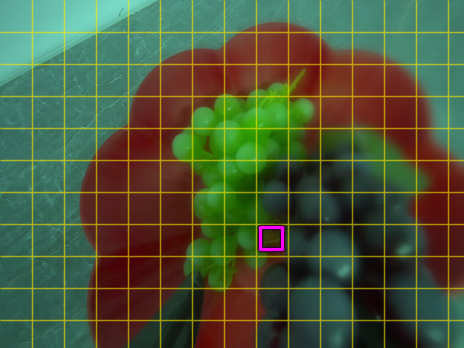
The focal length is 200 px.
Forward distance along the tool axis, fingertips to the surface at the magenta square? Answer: Approx. 0.06 metres.
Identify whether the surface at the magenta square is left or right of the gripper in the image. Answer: Going by the photo, right.
